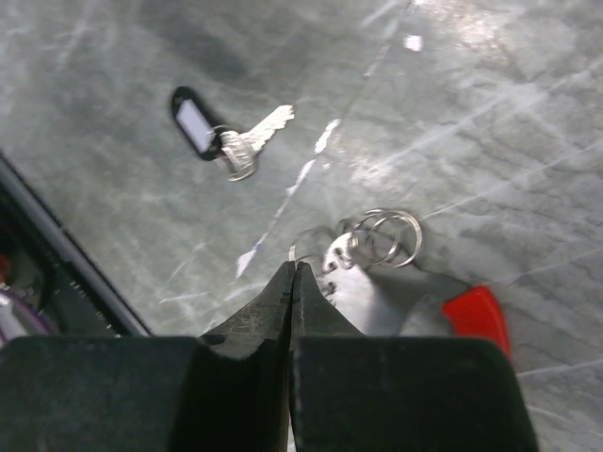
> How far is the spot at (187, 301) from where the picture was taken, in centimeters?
24.9 centimeters
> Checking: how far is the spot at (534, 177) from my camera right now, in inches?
5.3 inches
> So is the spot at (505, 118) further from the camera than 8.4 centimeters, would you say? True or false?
True
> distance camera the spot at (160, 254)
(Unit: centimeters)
25.1 centimeters
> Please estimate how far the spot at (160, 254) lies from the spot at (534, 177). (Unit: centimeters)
22.0 centimeters
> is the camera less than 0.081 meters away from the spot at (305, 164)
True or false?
False
